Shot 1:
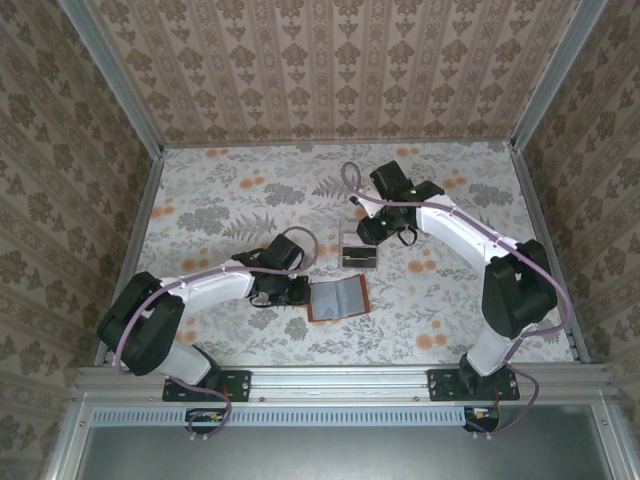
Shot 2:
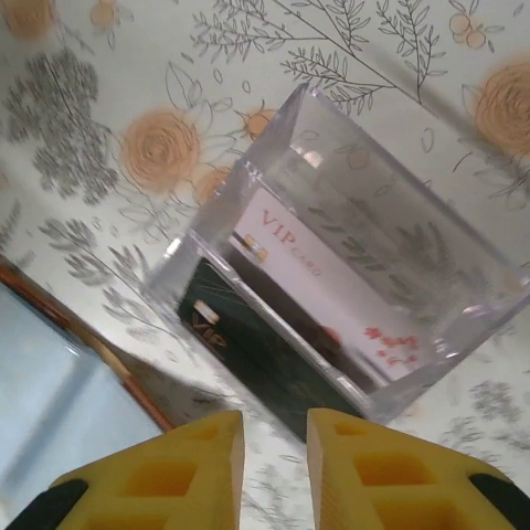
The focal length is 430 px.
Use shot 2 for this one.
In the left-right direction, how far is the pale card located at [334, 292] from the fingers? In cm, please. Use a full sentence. With respect to the gripper tips, the lateral displacement of the pale card located at [334, 292] is 2.2 centimetres to the right.
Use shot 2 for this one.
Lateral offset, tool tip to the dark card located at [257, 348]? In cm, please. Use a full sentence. Laterally, the dark card located at [257, 348] lies away from the gripper tips by 0.6 centimetres to the left.
